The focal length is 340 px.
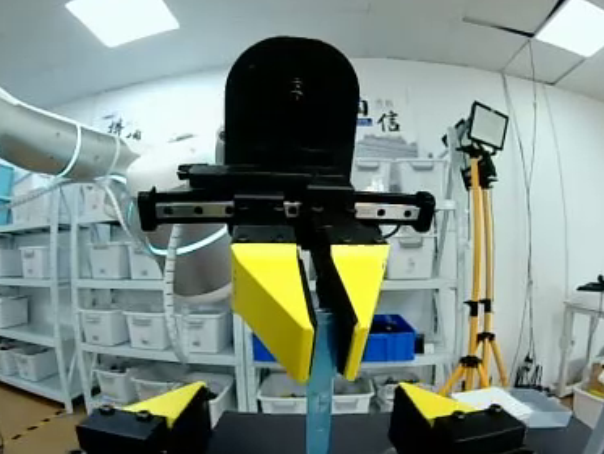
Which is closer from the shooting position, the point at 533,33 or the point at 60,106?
the point at 533,33

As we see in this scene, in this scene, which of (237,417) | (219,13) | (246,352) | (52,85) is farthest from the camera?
(52,85)

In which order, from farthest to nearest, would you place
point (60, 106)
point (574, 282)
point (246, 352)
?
point (60, 106) > point (574, 282) > point (246, 352)

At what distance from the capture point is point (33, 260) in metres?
1.865

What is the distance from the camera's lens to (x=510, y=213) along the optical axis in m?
2.231

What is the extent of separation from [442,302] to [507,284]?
0.613 m

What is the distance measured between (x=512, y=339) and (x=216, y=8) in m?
3.116

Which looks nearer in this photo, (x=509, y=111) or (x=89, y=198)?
(x=89, y=198)

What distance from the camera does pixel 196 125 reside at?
2485mm

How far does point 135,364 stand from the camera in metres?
2.065

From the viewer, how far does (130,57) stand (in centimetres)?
222.0

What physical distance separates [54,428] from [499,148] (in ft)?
10.386

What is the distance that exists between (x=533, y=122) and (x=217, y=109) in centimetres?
258.6

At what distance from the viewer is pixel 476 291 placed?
1.548 m

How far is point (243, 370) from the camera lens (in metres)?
1.724

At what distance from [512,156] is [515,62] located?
824mm

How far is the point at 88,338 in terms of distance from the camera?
5.965 ft

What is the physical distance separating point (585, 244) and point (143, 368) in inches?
141.32

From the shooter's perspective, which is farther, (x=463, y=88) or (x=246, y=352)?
(x=463, y=88)

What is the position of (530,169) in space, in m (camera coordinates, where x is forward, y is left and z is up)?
(2.267, -1.813, 0.511)

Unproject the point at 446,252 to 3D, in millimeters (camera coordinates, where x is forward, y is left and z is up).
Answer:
(2047, -921, -145)

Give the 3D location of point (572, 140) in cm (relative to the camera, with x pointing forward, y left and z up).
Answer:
(228.0, -240.0, 86.0)

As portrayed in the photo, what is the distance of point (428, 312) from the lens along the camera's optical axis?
7.176ft
